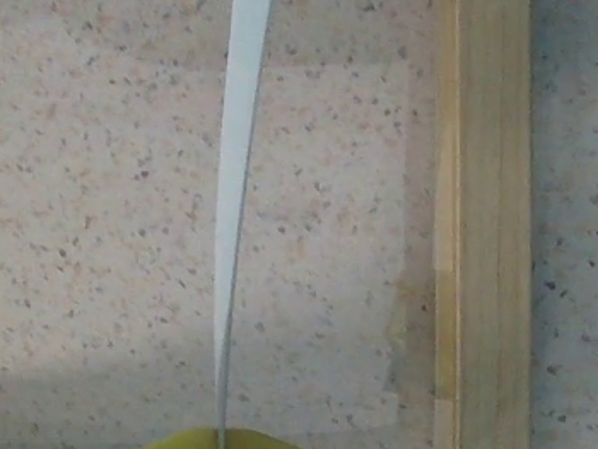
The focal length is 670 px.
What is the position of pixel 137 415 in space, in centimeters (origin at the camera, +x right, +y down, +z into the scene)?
(-5.6, 6.7, 22.9)

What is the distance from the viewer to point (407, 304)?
0.686 ft

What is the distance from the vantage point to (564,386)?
200mm

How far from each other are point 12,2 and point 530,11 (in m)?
0.178

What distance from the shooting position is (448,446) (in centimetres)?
18.8

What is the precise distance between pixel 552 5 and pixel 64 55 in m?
0.160

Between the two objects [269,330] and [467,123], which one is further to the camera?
[269,330]

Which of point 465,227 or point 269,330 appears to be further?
point 269,330

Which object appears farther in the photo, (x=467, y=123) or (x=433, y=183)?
(x=433, y=183)

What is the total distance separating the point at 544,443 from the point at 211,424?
101 millimetres

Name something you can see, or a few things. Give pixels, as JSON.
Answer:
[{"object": "mat", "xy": [253, 55]}]

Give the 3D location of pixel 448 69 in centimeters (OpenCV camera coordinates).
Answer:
(4.1, -4.3, 19.0)

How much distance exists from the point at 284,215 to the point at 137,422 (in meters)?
0.089

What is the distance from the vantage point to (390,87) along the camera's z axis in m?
0.209

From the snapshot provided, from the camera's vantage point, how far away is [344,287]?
0.213m

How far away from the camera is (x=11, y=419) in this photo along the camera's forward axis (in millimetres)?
241

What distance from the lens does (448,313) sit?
0.187 meters

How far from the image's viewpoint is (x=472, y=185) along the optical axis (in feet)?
0.598
